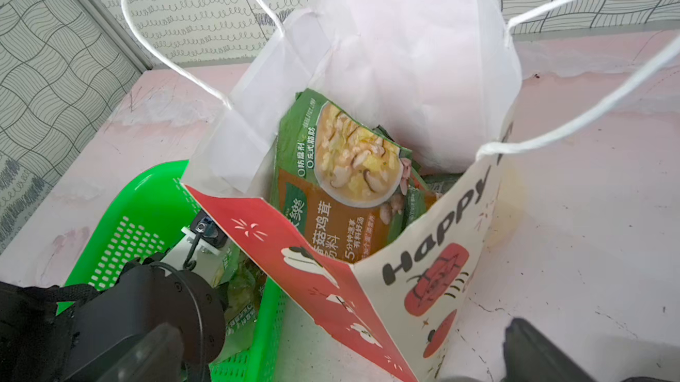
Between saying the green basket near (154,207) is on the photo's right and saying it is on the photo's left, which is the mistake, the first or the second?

the first

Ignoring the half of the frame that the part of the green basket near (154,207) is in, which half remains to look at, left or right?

right

